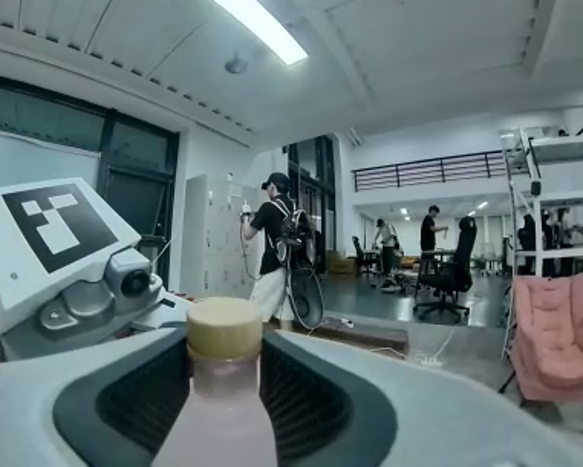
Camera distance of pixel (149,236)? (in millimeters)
2526 mm.
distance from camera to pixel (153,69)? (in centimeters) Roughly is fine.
180 cm.
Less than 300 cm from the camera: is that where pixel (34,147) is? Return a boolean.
True
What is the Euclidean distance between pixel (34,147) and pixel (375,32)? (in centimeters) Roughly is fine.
347 cm.
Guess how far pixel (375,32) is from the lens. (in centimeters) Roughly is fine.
166 cm.
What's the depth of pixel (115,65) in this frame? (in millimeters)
1572 mm.
